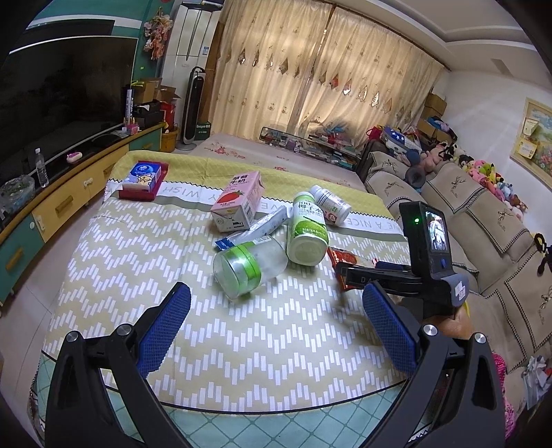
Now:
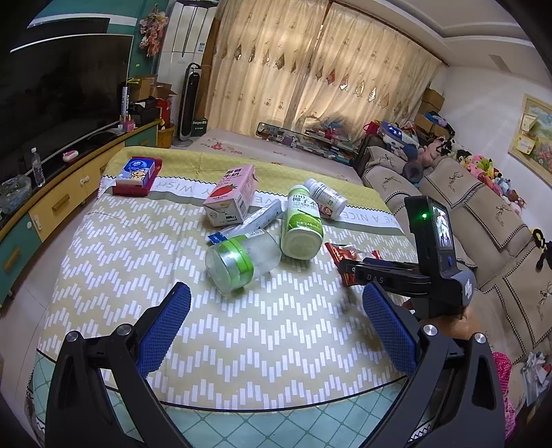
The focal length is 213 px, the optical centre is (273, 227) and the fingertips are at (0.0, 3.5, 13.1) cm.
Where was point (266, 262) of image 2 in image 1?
[272, 268]
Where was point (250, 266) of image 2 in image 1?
[257, 272]
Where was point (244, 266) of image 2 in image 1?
[252, 272]
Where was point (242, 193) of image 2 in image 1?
[248, 199]
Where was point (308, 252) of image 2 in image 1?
[314, 258]
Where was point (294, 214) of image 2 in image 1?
[300, 221]
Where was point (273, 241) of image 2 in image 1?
[279, 247]
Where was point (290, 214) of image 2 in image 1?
[296, 221]
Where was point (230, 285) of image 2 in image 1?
[238, 290]
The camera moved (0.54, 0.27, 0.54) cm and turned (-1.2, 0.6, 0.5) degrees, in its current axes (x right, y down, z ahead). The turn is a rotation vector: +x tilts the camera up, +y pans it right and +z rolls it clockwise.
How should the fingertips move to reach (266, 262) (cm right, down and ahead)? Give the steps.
Match in image 1: (272, 268)
Lens distortion: small
Without the rotation = (272, 268) rotated by (1.2, -0.6, -0.5) degrees = (270, 263)
Parallax in x = 270 - 266 = 4 px, too small to triangulate
Depth ≈ 22.3 cm
Right of the camera = (x - centre x) × depth / focal length = (266 - 273) × 22.3 / 213 = -0.7 cm
Down from the camera = (y - centre y) × depth / focal length = (262 - 227) × 22.3 / 213 = 3.7 cm
From the fingertips = (right, down, depth) - fingertips = (-0.7, 3.7, 22.3) - (0.0, 3.5, 13.1) = (-0.7, 0.2, 9.2) cm
Between the fingers? no
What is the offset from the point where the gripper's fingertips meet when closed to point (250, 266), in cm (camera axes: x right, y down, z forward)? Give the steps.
Match in image 1: (257, 272)
Lens distortion: small
Without the rotation = (257, 272) rotated by (1.2, -0.6, -0.5) degrees = (255, 268)
Parallax in x = 255 - 250 = 5 px, too small to triangulate
Depth ≈ 20.7 cm
Right of the camera = (x - centre x) × depth / focal length = (250 - 273) × 20.7 / 213 = -2.2 cm
Down from the camera = (y - centre y) × depth / focal length = (266 - 227) × 20.7 / 213 = 3.8 cm
From the fingertips = (right, down, depth) - fingertips = (-2.2, 3.8, 20.7) - (0.0, 3.5, 13.1) = (-2.2, 0.3, 7.6) cm
Between the fingers? no
